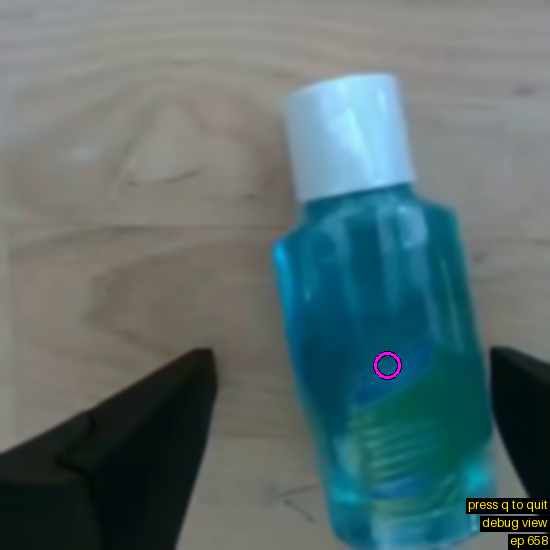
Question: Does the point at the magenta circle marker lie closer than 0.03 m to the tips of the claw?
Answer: Yes

